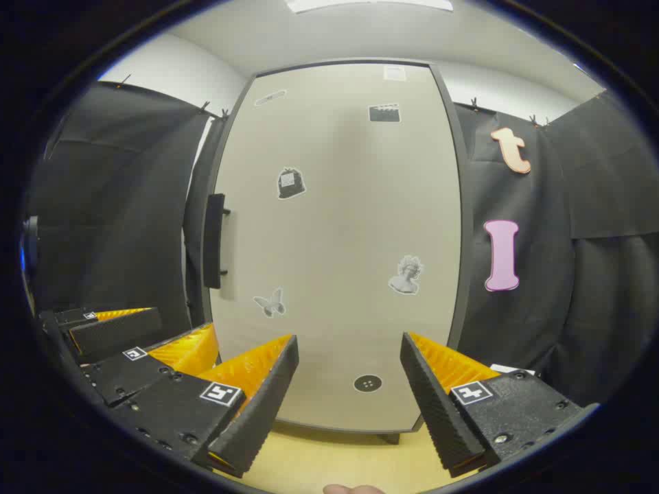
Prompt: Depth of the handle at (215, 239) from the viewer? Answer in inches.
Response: About 11 in from the camera.

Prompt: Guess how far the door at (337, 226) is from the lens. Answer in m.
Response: Its depth is about 0.26 m.

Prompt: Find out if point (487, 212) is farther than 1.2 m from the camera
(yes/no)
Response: no

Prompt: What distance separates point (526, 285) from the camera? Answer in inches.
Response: I'd estimate 27 in.

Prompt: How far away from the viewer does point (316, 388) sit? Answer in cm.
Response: Approximately 27 cm.

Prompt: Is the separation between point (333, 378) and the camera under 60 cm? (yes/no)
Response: yes

